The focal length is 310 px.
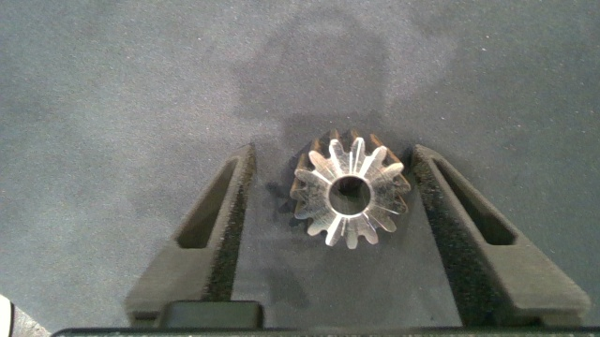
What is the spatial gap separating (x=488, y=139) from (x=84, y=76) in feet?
0.557

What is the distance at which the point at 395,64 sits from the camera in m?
0.117

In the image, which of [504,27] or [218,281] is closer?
[218,281]

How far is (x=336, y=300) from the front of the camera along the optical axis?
0.149 meters

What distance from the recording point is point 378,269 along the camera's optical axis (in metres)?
0.143

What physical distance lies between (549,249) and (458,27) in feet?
0.341

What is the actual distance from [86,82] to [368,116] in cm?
12.0

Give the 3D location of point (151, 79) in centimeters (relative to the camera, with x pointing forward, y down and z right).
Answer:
(12.6, -3.7, -6.4)

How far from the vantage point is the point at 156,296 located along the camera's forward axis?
0.066 metres

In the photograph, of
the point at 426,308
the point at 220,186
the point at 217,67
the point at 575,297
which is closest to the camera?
the point at 575,297

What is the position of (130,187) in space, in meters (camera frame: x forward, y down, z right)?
(0.141, 0.009, -0.081)

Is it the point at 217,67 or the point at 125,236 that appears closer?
the point at 217,67

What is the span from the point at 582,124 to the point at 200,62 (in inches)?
6.02

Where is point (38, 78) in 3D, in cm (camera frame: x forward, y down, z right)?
(12.9, -3.9, -11.3)

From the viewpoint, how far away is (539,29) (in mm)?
110

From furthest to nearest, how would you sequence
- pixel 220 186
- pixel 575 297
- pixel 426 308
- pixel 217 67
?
1. pixel 426 308
2. pixel 217 67
3. pixel 220 186
4. pixel 575 297

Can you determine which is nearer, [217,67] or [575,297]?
[575,297]

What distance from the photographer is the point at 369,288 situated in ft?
0.480

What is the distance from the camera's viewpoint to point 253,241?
0.472 feet

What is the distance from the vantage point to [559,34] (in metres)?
0.110

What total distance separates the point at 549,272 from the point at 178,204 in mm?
136

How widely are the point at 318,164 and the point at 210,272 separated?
5.1 centimetres

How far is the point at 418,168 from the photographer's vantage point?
0.375ft
